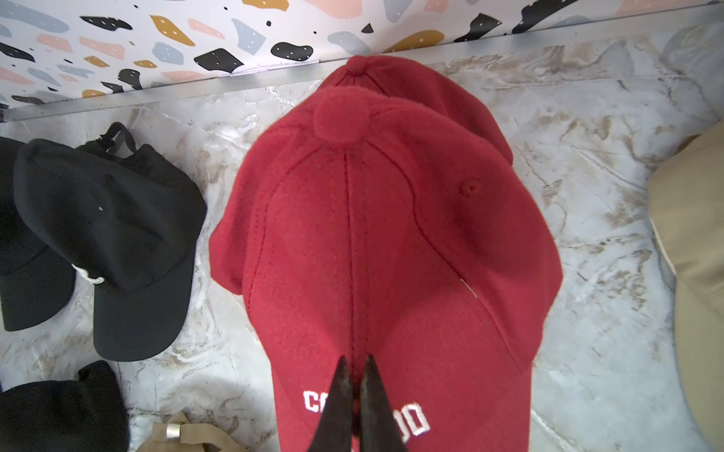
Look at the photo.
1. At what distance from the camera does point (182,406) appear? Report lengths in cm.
30.6 centimeters
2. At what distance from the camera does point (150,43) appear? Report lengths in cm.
29.0 centimeters
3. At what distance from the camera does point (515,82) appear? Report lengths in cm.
22.2 centimeters
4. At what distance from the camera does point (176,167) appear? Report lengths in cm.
30.5 centimeters
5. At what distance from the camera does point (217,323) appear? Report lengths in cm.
29.7 centimeters
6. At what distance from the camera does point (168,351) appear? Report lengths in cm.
31.6 centimeters
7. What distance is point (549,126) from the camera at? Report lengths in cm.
21.3 centimeters
